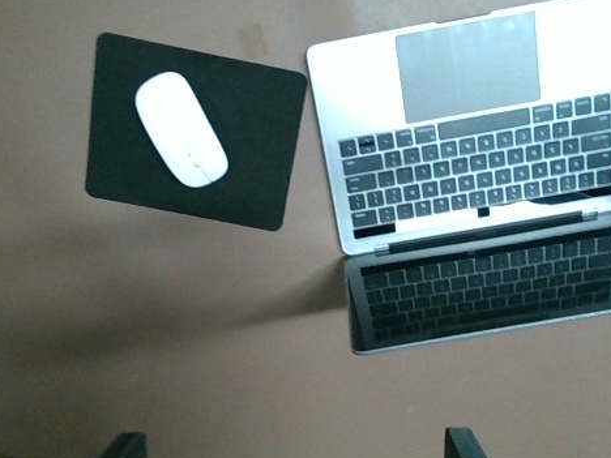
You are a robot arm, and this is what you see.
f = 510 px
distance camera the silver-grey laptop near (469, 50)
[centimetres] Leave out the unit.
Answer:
48
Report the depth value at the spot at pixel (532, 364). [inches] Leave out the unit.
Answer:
22
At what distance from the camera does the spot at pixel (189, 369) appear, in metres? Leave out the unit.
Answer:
0.58
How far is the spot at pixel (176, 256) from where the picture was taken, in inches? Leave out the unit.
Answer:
21
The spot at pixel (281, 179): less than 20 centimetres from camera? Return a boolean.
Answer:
False
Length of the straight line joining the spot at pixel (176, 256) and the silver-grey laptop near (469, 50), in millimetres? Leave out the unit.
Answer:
359
